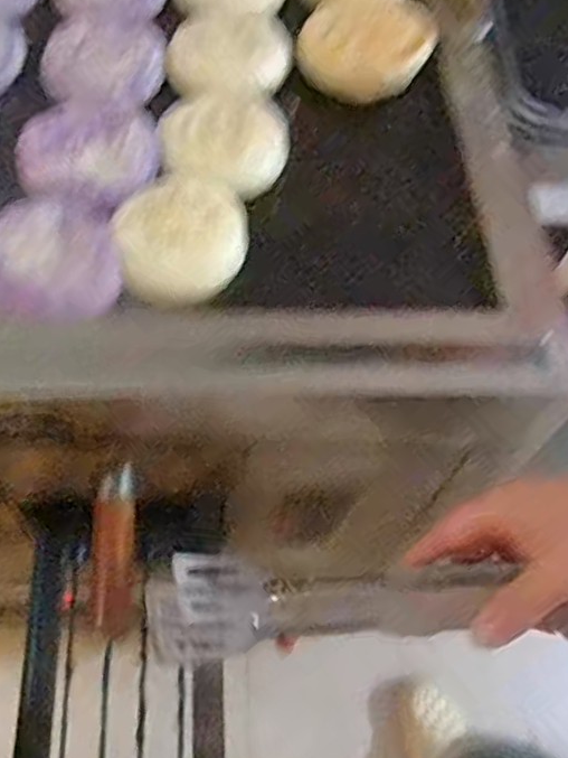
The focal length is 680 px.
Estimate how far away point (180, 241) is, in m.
0.47
